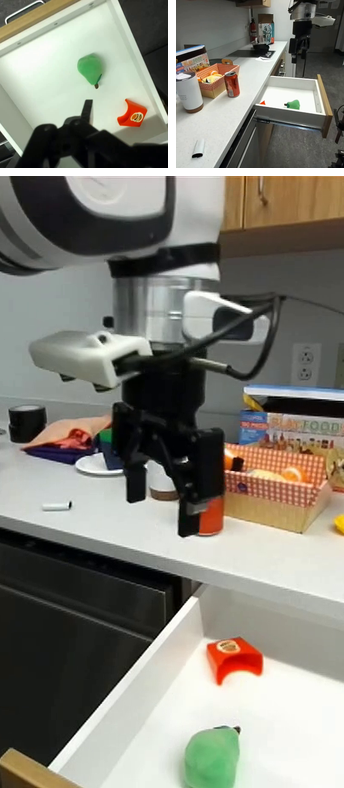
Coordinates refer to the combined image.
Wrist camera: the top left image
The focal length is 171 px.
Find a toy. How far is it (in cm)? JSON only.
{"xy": [140, 107], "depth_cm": 51.5}
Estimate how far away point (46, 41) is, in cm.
45.6
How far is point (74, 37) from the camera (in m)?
0.456
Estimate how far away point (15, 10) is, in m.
1.103
